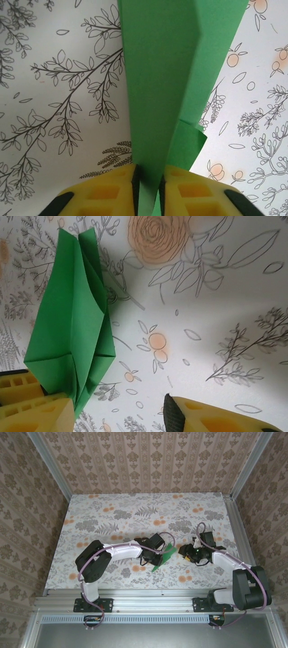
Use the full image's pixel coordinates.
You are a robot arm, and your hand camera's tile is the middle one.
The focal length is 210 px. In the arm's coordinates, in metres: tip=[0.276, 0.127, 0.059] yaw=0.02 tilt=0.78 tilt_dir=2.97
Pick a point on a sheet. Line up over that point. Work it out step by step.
Sheet: pixel (70, 333)
Going straight down, the gripper lands at: (176, 367)
Gap right in the picture ≈ -0.076 m
Gap up in the picture ≈ 0.011 m
Picture right, in the arm's axes = (cos(yaw), sin(yaw)) = (cos(0.02), sin(0.02)) = (1.000, 0.020)
Picture up, in the arm's axes = (-sin(yaw), cos(yaw)) = (-0.020, 1.000)
Move = gap right × picture right + gap up × picture up = -0.076 × (1.000, 0.020) + 0.011 × (-0.020, 1.000) = (-0.076, 0.009) m
Goal = tip + move = (0.276, 0.127) + (-0.076, 0.009) = (0.200, 0.136) m
Length of the move = √((-0.076)² + 0.009²) = 0.077 m
Already lined up (within 0.02 m)? 0.077 ≥ 0.02, so no
